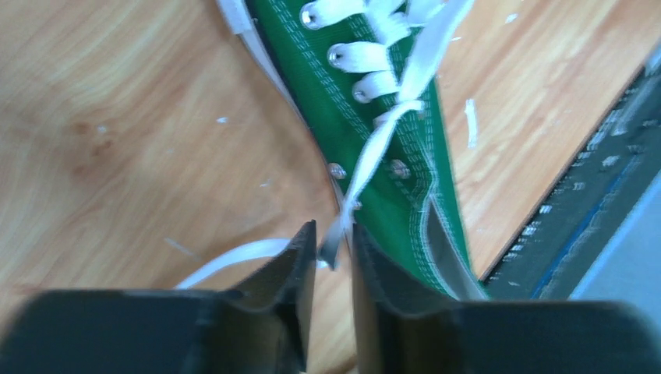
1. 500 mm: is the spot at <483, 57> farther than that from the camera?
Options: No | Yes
No
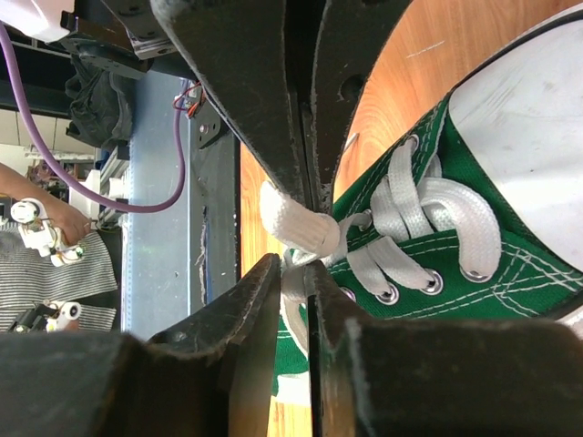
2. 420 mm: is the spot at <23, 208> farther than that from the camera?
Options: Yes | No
Yes
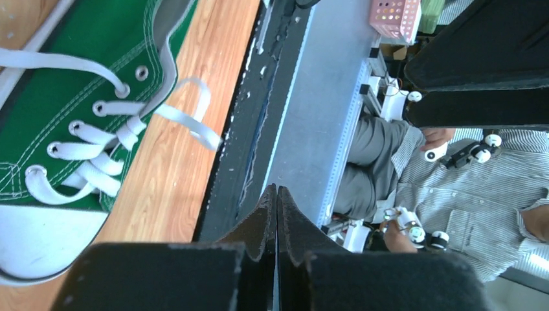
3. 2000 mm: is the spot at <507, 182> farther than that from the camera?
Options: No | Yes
No
